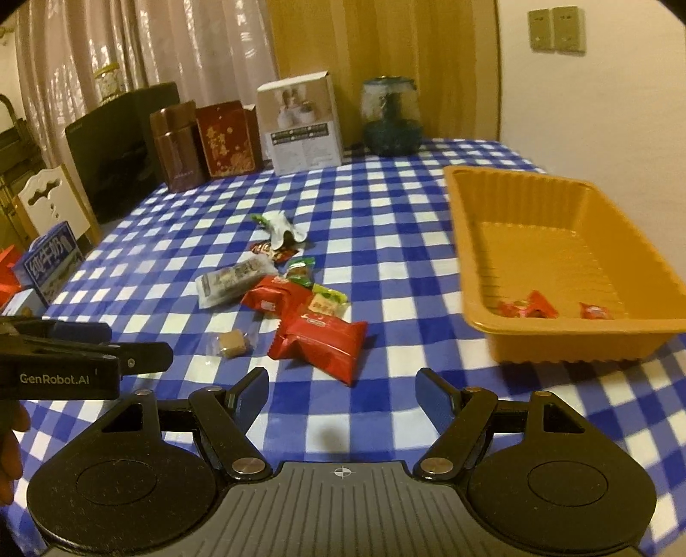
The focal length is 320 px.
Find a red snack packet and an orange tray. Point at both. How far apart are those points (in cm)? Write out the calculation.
Red snack packet: pixel (329, 343), depth ≈ 21.8 cm
Orange tray: pixel (551, 235), depth ≈ 32.9 cm
Gap in the image plane ≈ 28.8 cm
Depth gap = 32.9 - 21.8 = 11.1 cm
Distance = √(gap in the image plane² + depth gap²) = √(28.8² + 11.1²) = 30.9 cm
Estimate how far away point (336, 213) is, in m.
0.42
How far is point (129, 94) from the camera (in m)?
0.60
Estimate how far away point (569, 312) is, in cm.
23.5
